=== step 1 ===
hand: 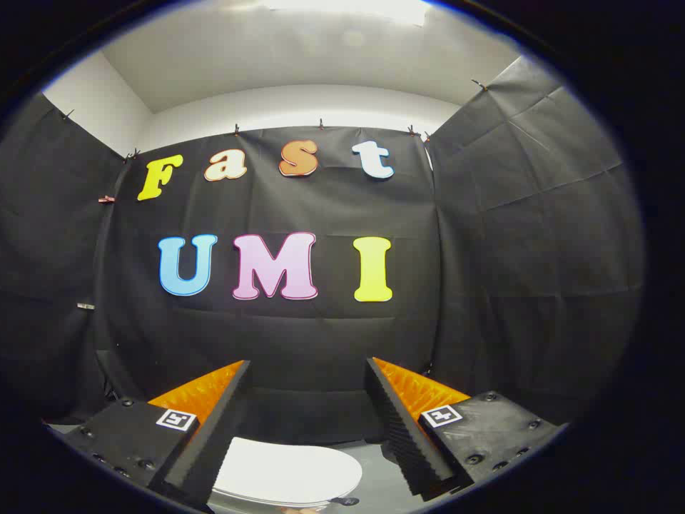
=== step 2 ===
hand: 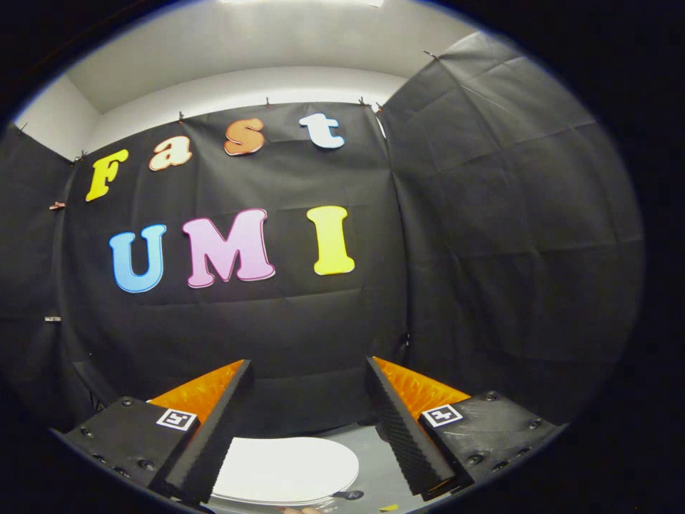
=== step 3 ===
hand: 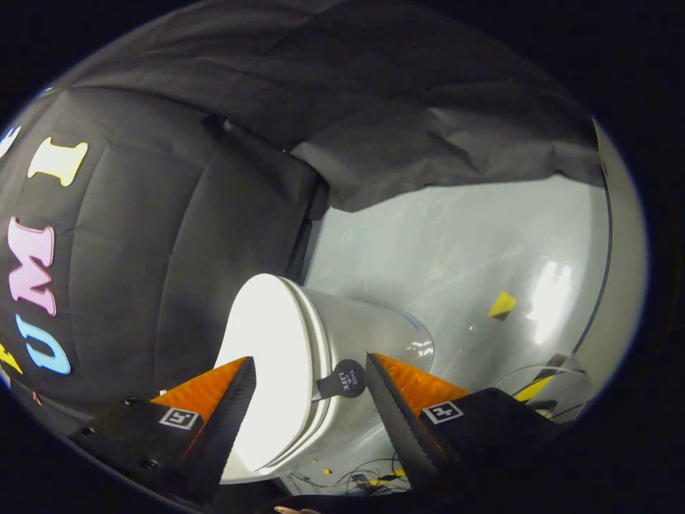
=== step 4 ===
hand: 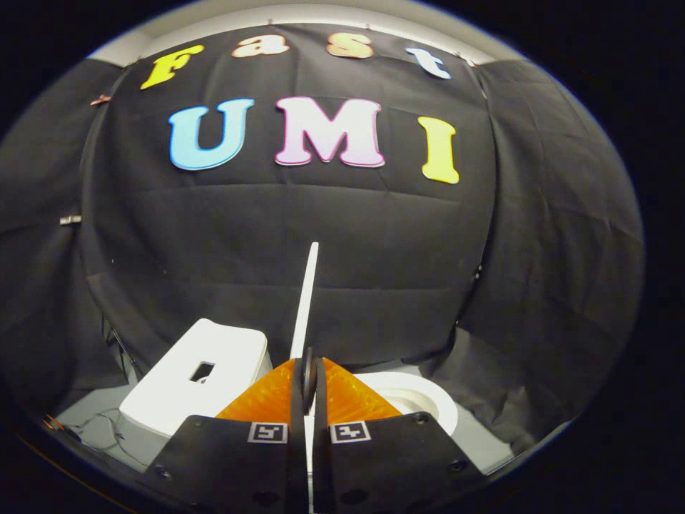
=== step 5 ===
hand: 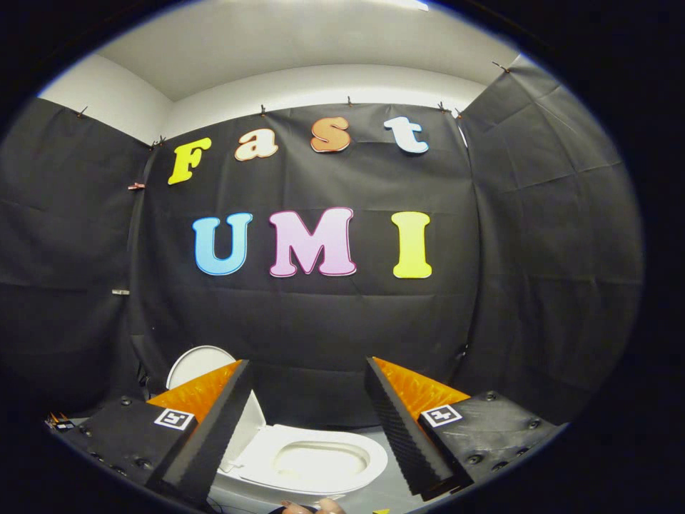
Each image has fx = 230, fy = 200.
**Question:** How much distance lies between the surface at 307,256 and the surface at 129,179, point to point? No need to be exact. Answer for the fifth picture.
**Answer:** Close to 131 cm.

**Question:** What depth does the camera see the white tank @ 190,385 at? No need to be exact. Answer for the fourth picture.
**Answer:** Somewhere near 25 cm.

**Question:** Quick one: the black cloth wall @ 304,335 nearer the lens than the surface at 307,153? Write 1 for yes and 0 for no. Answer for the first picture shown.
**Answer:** 1

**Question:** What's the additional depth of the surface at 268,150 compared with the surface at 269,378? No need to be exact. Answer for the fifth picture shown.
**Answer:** Just about 16 cm.

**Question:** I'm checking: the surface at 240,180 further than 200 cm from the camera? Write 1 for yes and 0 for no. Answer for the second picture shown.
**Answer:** 0

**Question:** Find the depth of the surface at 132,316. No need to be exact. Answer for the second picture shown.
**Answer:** Its depth is about 64 cm.

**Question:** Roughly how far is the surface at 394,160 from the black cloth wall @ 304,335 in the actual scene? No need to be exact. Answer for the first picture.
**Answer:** Roughly 101 cm.

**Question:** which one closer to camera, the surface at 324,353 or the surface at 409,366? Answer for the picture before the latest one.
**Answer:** That would be the surface at 324,353.

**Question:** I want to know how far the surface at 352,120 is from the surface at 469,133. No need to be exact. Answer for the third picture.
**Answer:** Approximately 35 cm.

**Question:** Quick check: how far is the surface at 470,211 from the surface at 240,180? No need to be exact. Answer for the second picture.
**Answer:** ~87 cm

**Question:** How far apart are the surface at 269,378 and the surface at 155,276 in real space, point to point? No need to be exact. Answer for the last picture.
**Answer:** approx 84 cm

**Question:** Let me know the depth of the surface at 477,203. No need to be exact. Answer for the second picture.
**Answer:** Looks like 64 cm.

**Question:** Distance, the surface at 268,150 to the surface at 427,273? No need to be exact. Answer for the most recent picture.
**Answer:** 98 cm or so.

